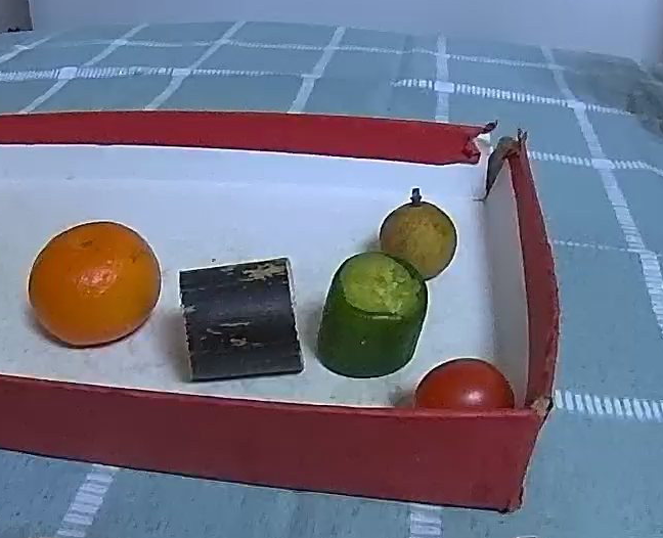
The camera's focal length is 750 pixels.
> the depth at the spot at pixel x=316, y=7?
114.1 cm
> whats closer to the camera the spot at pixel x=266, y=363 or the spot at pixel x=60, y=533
The spot at pixel x=60, y=533
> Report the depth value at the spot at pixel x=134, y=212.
32.7 cm
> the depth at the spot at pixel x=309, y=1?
114.1 cm
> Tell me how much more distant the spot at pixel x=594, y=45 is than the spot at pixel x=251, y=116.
67.2 cm
